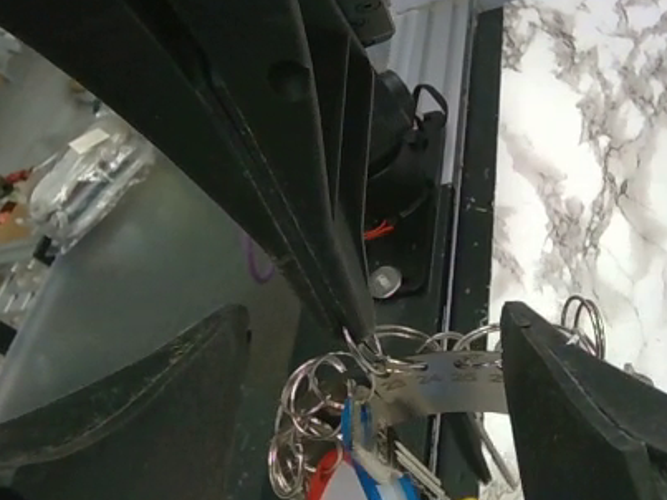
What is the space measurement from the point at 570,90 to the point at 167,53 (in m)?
0.503

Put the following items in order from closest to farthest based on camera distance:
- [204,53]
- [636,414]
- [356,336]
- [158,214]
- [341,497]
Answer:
[636,414] → [204,53] → [356,336] → [341,497] → [158,214]

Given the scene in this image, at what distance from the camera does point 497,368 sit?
0.551 feet

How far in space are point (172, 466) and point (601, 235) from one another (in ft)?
1.367

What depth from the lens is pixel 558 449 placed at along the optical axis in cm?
9.0

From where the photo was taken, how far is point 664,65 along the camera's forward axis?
20.11 inches

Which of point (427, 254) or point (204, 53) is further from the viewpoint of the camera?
point (427, 254)

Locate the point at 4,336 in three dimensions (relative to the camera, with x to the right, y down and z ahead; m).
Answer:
(-0.360, 0.095, 0.750)

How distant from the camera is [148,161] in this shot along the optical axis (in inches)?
31.96

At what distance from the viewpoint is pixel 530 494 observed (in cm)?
11.2

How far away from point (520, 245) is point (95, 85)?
1.336 feet

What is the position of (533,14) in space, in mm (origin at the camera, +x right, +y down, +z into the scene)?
(203, -239, 635)

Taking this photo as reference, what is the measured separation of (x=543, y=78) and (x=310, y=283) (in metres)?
0.486

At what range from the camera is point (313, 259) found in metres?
0.157

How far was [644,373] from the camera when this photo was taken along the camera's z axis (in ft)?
1.258

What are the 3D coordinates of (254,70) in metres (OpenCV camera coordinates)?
(-0.015, -0.034, 0.125)

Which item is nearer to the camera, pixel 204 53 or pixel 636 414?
pixel 636 414

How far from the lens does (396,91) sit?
46.8 centimetres

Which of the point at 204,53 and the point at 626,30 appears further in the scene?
the point at 626,30

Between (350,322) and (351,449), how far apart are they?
0.032 m

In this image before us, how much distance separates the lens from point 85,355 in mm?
675

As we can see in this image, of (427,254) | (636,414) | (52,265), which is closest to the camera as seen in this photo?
(636,414)

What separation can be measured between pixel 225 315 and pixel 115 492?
0.191 ft
